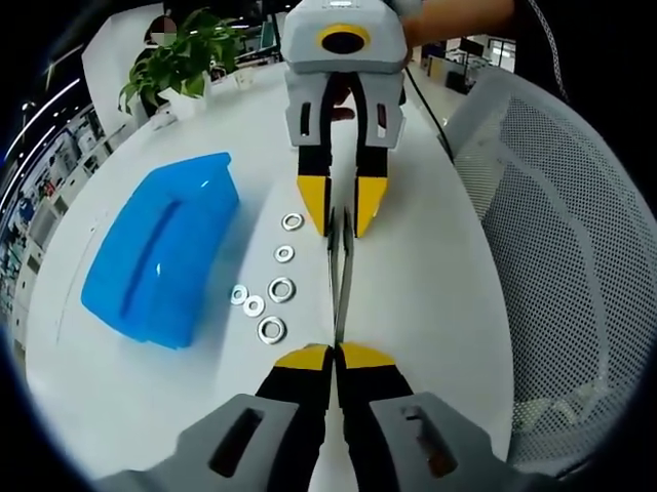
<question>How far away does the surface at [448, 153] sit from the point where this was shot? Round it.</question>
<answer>27 cm</answer>
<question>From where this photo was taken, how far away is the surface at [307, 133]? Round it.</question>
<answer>14 cm</answer>
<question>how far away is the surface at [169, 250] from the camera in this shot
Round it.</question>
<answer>17 cm</answer>
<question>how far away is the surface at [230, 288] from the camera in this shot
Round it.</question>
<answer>15 cm</answer>
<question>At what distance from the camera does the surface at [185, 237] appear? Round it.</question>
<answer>12 cm</answer>
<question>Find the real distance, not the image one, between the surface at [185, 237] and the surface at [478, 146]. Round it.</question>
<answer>35 cm</answer>
